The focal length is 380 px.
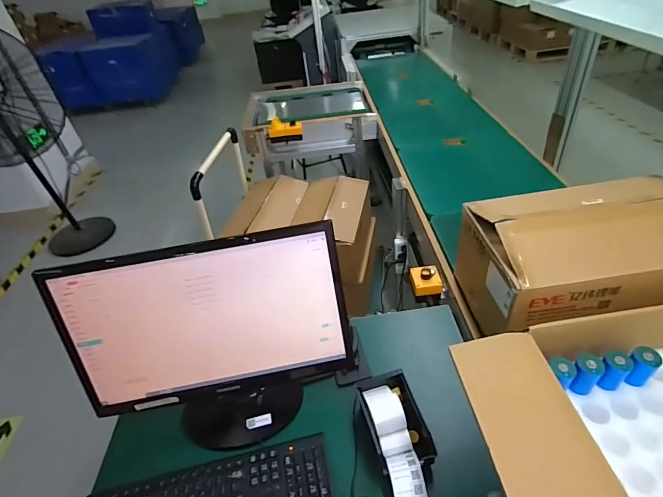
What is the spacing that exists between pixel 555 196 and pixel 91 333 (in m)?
1.01

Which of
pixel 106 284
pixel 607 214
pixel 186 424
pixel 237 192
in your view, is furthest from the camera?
pixel 237 192

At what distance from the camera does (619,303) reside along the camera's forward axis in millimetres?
866

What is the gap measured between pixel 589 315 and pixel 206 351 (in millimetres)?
750

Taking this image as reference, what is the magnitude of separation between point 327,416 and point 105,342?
0.45 metres

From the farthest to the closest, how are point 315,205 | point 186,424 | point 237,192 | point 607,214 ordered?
point 237,192 > point 315,205 > point 186,424 > point 607,214

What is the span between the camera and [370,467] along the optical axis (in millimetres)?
739

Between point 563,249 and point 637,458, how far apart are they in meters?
0.36

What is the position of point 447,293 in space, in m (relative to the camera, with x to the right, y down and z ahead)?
(0.325, 0.124, 1.058)

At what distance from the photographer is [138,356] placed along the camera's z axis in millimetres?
745

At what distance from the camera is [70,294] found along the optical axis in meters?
0.68

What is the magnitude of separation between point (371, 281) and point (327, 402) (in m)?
1.07

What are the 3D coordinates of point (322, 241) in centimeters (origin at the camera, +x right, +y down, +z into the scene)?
(-1.5, -1.4, 69.1)

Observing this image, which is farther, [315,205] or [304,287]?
[315,205]

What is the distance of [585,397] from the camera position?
642 millimetres

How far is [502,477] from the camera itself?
0.43 metres

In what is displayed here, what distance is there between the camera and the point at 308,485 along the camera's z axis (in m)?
0.71

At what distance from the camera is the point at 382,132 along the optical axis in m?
1.91

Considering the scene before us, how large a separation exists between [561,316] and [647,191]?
375 mm

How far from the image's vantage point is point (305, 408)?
0.83m

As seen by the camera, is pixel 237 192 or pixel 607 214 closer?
pixel 607 214

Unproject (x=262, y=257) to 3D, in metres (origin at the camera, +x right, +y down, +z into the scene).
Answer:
(-0.125, 0.016, 0.700)

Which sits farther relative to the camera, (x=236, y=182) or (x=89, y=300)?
(x=236, y=182)
